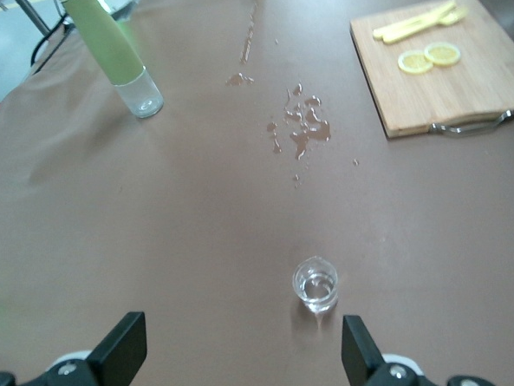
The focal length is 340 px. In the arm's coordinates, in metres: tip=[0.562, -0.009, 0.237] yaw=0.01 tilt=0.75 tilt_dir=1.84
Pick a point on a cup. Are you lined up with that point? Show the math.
Cup: at (315, 278)
Going straight down, the gripper lands at: (310, 378)
Error right in the picture: about 0.016 m
Error up in the picture: about 0.113 m
Picture right, in the arm's axes = (cos(yaw), sin(yaw)) = (cos(0.01), sin(0.01)) = (1.000, 0.010)
Picture up, in the arm's axes = (-sin(yaw), cos(yaw)) = (-0.010, 1.000)
Move = error right * picture right + error up * picture up = 0.016 * (1.000, 0.010) + 0.113 * (-0.010, 1.000) = (0.015, 0.113) m
Target = tip + move = (0.562, -0.009) + (0.015, 0.113) = (0.577, 0.104) m
Distance to move = sqrt(0.015^2 + 0.113^2) = 0.114 m
Lined up (within 0.02 m)? 0.114 >= 0.02, so no
